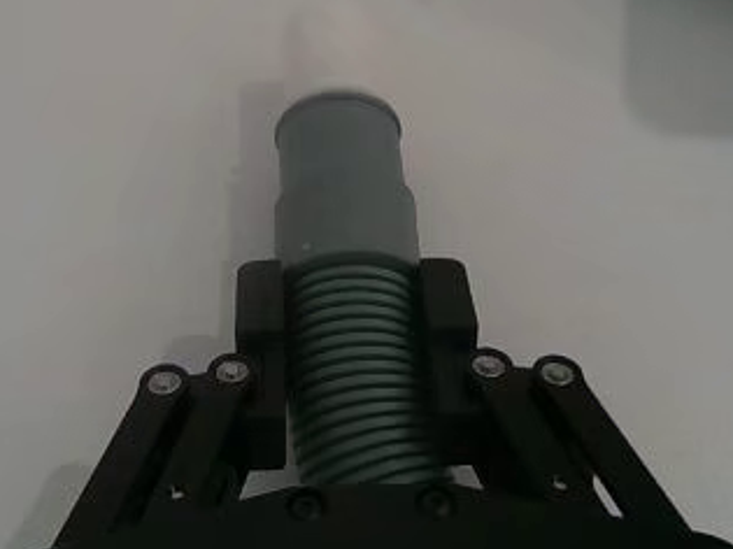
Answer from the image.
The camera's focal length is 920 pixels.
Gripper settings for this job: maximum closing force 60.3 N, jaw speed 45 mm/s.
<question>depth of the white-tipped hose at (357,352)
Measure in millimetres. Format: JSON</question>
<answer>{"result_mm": 139}</answer>
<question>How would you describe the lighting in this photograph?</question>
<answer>The lighting is dim, giving the scene a dull and muted appearance.</answer>
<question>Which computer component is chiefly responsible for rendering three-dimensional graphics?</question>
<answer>The graphics processing unit (GPU).</answer>
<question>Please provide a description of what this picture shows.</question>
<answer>A black two-jawed gripper holds a ribbed, dark greenish hose with a smooth grey end piece above a pale, plain surface.</answer>
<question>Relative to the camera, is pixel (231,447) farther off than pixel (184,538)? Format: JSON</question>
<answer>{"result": true}</answer>
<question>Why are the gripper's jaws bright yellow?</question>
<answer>The gripper's jaws are not yellow; they are black.</answer>
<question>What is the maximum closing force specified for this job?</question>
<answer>The maximum closing force is 60.3 N.</answer>
